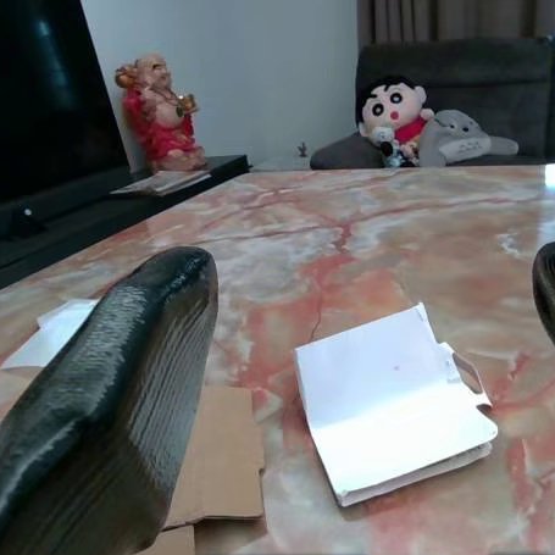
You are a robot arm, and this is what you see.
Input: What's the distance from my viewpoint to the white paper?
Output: 10.9 inches.
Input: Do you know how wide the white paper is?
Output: 4.2 inches.
